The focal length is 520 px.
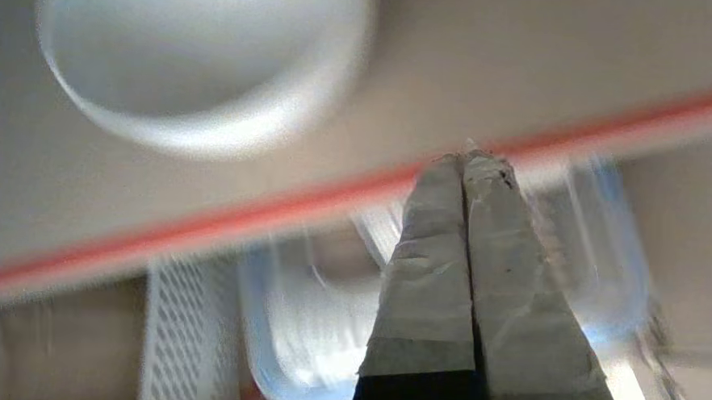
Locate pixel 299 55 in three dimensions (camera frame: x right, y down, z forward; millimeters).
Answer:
(-24, -63, 231)

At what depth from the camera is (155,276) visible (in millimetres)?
492

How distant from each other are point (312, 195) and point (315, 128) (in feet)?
0.105

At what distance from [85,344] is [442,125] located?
361 mm

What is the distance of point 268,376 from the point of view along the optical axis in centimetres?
41.2

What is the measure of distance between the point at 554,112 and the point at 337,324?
0.863ft

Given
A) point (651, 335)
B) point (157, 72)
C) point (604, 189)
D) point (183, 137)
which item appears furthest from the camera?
point (651, 335)

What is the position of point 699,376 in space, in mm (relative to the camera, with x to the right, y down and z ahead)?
(254, 131, 355)

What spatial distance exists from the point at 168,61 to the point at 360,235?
24.7 cm

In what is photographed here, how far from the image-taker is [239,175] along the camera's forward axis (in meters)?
0.238

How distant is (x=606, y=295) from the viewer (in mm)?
351

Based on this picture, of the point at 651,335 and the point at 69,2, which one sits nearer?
the point at 69,2

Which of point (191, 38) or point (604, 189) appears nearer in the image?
point (191, 38)

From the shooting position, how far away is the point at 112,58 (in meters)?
0.211

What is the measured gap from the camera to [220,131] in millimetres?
190

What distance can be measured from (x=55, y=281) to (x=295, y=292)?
20.6 cm

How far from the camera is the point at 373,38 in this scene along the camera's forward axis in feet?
0.793

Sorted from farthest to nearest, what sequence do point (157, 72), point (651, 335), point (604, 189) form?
1. point (651, 335)
2. point (604, 189)
3. point (157, 72)

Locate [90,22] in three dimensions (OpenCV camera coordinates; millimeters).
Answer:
(-103, -69, 214)

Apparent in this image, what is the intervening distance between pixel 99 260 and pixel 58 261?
2.1cm

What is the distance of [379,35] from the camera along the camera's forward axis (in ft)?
0.791

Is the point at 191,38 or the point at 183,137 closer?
the point at 183,137

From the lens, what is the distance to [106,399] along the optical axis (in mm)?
437
